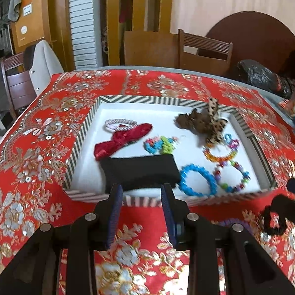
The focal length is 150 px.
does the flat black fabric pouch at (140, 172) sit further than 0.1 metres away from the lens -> Yes.
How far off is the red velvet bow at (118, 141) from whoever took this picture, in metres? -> Roughly 0.240 metres.
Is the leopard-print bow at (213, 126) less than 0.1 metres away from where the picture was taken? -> No.
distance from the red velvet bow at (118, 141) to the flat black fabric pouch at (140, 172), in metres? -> Roughly 0.072 metres.
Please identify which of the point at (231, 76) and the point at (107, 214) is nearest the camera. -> The point at (107, 214).
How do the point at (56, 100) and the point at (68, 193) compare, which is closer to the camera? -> The point at (68, 193).
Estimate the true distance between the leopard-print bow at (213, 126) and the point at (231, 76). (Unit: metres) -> Roughly 0.837 metres.
